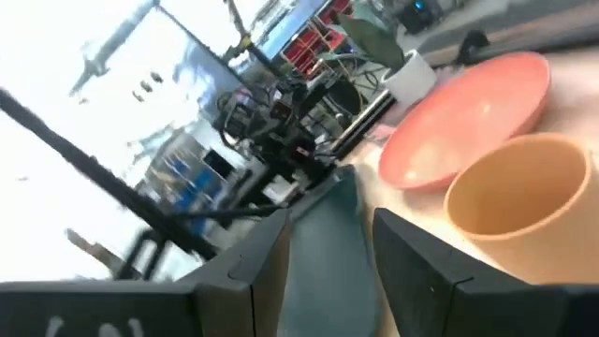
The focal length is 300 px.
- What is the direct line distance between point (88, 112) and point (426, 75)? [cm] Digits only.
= 425.6
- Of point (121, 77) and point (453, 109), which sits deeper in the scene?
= point (121, 77)
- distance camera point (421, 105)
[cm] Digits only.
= 53.6
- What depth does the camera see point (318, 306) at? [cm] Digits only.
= 41.2
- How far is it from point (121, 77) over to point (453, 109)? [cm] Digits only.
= 412.9
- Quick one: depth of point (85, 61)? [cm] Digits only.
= 355.2
